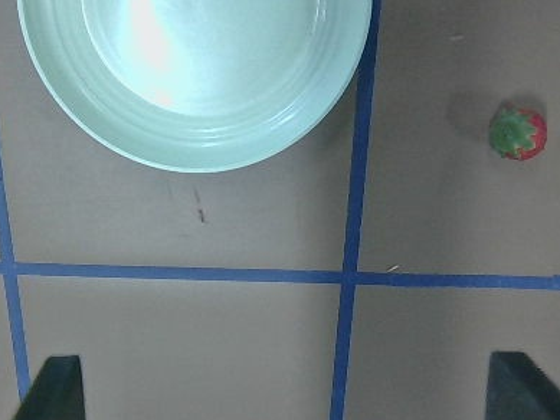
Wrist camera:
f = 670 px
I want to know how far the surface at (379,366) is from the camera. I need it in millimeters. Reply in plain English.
From the viewpoint of this photo, the surface at (379,366) is 496 mm away.
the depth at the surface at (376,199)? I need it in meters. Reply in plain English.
The depth of the surface at (376,199) is 0.444 m.
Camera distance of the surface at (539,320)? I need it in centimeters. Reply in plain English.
Along the camera's viewing axis, the surface at (539,320) is 48.1 cm out.
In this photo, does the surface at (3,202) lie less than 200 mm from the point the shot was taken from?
No.
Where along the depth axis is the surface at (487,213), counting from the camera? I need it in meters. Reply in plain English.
The camera sees the surface at (487,213) at a depth of 0.449 m.
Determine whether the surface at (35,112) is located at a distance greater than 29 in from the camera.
No.
